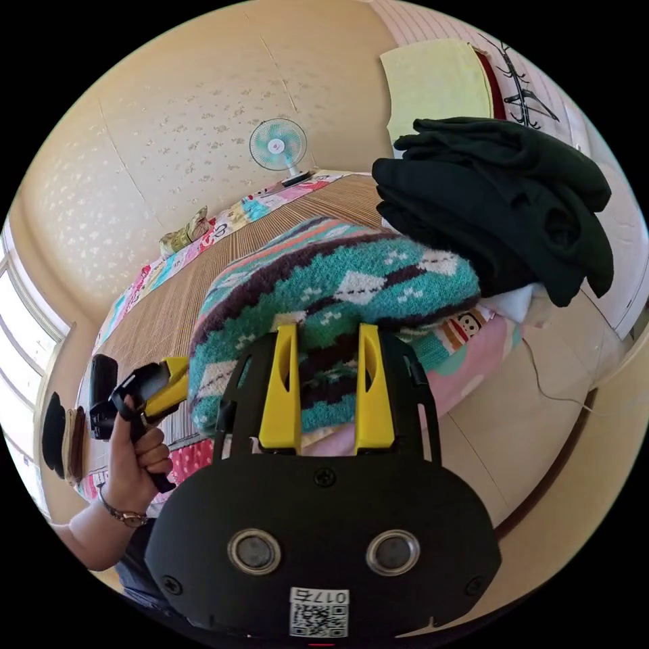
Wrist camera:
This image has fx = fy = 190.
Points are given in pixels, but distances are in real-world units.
how far the spot at (402, 439) from the spot at (184, 439)
Say it as you would aloud.
thirty-eight centimetres
The spot at (182, 202) — depth? Say it as you would aloud.
one hundred nine centimetres
What's the distance to the spot at (175, 211) from the camera position? Say it as you would aloud.
one hundred eleven centimetres
What's the as-the-crow-flies distance from the spot at (378, 409) to the spot at (175, 211)? Say it as you would aloud.
one hundred ninety-six centimetres
